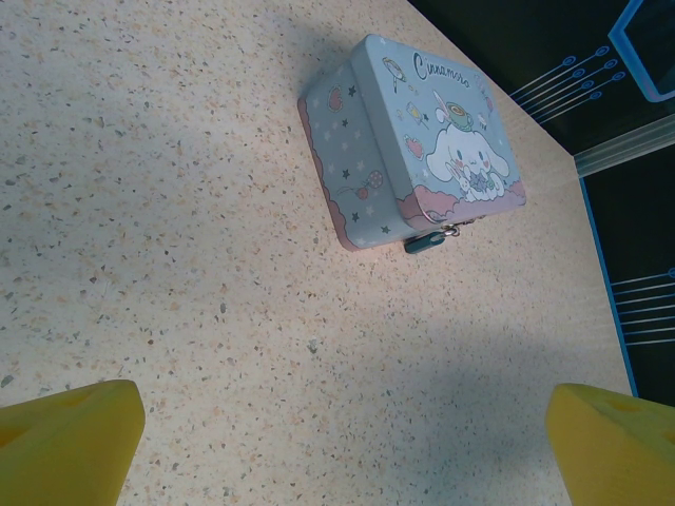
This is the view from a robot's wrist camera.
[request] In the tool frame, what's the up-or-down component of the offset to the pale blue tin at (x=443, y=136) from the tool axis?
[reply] Moving 1.5cm up aligns it.
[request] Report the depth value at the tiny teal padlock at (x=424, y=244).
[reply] It's about 33.7cm away.
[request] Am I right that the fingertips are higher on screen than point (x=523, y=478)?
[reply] Yes.
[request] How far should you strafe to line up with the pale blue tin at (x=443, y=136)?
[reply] Roughly 6.9cm to the right.
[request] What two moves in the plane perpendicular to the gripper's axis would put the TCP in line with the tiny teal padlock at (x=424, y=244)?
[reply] Go 6.6cm to the right and 7.4cm down.
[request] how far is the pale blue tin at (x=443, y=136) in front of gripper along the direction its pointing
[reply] Roughly 22.7cm ahead of the tips.
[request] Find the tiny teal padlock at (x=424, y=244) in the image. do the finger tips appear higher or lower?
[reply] The finger tips are lower in the image.
